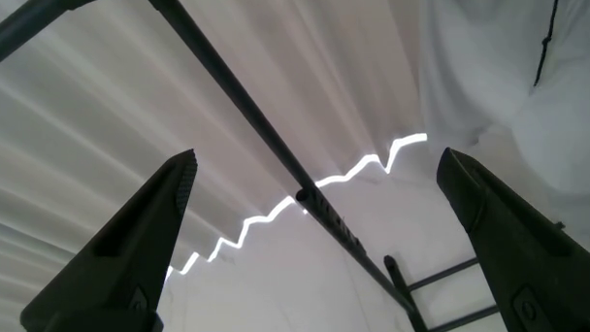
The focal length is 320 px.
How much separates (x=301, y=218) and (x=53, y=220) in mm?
978

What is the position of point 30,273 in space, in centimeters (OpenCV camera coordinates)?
(-112.9, 45.8, 130.2)

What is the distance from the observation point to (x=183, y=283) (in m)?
1.491

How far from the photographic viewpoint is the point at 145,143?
1102 mm

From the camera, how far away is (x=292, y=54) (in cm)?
100.4

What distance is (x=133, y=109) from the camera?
1012 millimetres

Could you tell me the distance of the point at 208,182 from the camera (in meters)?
1.292

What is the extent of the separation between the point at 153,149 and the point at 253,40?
53.3cm

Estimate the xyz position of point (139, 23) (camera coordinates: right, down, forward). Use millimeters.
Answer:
(-425, -389, 842)

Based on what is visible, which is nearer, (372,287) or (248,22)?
(248,22)

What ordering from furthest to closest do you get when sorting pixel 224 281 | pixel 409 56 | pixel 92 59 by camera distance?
1. pixel 224 281
2. pixel 409 56
3. pixel 92 59

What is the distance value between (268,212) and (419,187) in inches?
26.57

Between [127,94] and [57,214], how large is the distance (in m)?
0.582

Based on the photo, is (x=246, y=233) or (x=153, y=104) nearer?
(x=153, y=104)

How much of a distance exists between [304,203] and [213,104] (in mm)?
684

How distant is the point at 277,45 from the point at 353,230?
746 mm

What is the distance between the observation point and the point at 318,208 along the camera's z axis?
510 mm

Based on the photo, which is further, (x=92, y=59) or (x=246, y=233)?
(x=246, y=233)

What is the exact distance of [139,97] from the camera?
3.250 feet

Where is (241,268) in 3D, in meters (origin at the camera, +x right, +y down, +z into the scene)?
(-0.241, 0.457, 1.393)

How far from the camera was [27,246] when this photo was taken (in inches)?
47.07

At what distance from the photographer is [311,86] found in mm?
1093

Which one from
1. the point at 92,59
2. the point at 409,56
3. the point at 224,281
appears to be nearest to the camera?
the point at 92,59
